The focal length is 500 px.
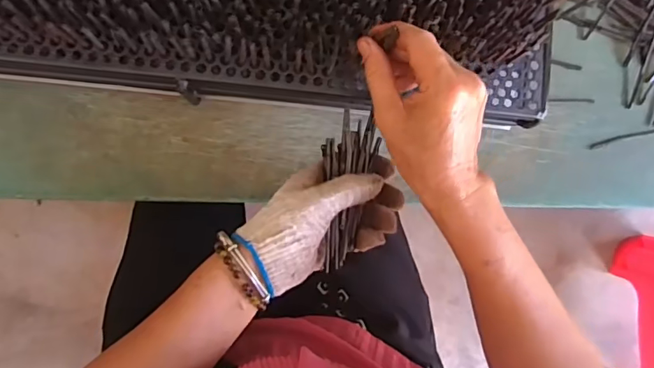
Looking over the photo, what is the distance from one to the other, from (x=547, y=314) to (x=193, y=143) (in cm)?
33.7

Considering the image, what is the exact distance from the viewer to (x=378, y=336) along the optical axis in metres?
0.492

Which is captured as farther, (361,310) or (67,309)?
(67,309)

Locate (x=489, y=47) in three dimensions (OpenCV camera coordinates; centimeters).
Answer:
(13.8, -11.6, 41.8)

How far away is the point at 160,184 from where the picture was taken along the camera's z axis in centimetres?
47.2

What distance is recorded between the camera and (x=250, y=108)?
0.478 meters

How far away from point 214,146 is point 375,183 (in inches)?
6.81

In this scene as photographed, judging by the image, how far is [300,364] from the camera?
0.348m

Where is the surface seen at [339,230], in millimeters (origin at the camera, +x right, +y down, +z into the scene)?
(10, 38, 407)

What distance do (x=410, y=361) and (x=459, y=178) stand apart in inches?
9.01

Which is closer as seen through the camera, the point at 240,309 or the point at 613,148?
the point at 240,309

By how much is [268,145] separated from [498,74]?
0.221 m

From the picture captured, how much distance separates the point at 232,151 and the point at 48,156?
16.6 cm

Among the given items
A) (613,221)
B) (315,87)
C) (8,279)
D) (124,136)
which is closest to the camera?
(315,87)

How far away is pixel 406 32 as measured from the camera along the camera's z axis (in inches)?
12.53

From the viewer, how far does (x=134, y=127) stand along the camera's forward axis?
47.3cm

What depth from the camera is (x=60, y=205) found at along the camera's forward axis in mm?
1017

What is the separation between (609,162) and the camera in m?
0.527

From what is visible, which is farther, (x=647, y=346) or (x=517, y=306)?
(x=647, y=346)

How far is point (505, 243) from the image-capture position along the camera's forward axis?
1.150ft

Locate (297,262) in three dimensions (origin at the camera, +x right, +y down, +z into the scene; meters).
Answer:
(-0.022, 0.059, 0.373)

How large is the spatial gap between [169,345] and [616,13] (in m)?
0.550

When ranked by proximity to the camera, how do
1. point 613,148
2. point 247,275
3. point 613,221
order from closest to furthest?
point 247,275, point 613,148, point 613,221
